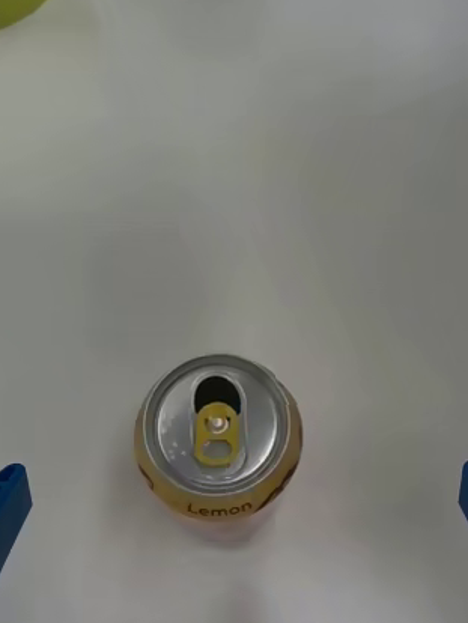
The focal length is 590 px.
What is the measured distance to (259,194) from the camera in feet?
1.392

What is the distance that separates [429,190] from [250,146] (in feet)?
0.447

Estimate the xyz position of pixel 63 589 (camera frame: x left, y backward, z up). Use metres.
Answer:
(0.088, -0.307, -0.144)

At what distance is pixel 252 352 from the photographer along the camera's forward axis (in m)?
0.368

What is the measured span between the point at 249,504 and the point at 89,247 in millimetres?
244

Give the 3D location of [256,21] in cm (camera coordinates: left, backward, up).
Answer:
(-2.0, -51.2, 25.2)

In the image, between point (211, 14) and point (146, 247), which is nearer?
point (146, 247)

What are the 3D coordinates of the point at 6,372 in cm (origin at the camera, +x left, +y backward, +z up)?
(13.8, -36.2, -3.7)

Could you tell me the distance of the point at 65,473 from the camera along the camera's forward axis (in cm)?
33.4

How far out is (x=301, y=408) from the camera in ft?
1.151

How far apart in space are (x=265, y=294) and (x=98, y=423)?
5.20 inches

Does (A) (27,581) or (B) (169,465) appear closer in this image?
(B) (169,465)

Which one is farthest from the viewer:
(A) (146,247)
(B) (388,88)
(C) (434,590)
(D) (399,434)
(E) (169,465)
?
(B) (388,88)

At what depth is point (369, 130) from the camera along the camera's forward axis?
0.454 metres

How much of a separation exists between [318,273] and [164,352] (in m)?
0.115

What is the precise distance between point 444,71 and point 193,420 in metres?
0.403

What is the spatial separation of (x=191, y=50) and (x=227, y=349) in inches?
10.87

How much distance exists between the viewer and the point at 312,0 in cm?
52.6

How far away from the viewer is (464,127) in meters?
0.455

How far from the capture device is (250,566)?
0.311 m

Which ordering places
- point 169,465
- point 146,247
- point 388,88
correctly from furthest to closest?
point 388,88
point 146,247
point 169,465

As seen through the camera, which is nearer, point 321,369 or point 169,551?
point 169,551

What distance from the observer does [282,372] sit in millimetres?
362
